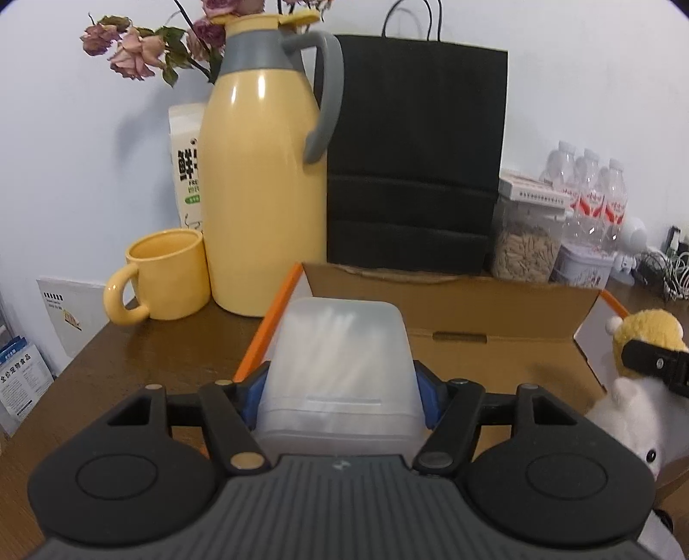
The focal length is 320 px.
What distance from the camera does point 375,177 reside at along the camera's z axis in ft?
1.338

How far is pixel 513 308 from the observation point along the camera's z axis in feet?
0.957

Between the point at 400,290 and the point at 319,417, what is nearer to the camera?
the point at 319,417

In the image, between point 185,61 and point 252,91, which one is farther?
point 185,61

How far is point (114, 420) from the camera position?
0.219ft

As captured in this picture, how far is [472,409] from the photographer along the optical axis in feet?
0.264

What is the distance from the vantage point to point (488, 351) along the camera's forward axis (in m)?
0.296

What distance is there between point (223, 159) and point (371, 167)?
20.6cm

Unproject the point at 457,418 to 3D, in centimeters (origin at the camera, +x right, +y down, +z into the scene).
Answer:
(3.0, 3.5, 7.6)

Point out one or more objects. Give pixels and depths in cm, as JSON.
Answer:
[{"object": "open cardboard box", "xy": [495, 319], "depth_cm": 30.1}]

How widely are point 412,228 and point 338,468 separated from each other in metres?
0.400

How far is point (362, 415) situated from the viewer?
0.099 meters

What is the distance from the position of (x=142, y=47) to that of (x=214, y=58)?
0.380 feet

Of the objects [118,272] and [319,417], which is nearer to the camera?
[319,417]

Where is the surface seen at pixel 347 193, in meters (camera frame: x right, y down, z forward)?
(0.007, -0.127, 0.419)

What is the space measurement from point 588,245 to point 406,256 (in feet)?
1.096

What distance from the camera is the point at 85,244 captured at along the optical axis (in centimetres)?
63.2

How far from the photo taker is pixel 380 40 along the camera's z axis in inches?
12.82
